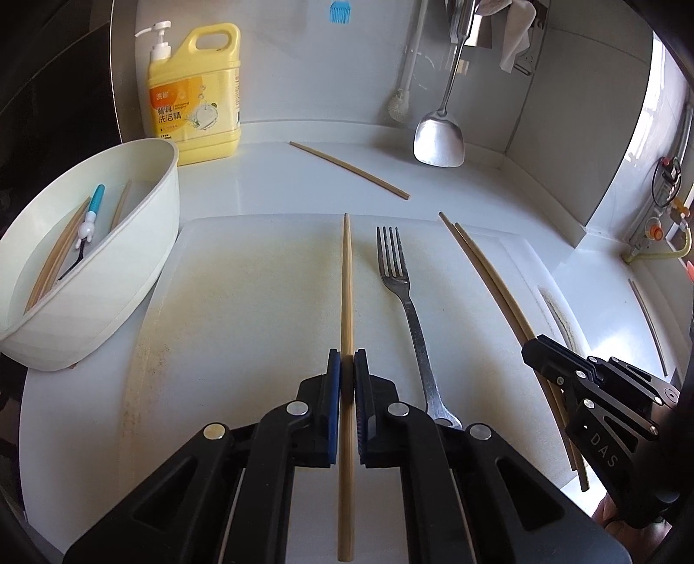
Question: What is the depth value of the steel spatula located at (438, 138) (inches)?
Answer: Approximately 14.2 in.

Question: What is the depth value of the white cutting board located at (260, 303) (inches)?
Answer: Approximately 6.8 in.

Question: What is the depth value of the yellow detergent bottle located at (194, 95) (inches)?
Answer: Approximately 9.6 in.

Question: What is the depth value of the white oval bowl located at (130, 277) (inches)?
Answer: Approximately 5.5 in.

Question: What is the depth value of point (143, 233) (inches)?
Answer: Approximately 5.5 in.

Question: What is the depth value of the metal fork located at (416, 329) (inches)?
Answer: Approximately 6.8 in.

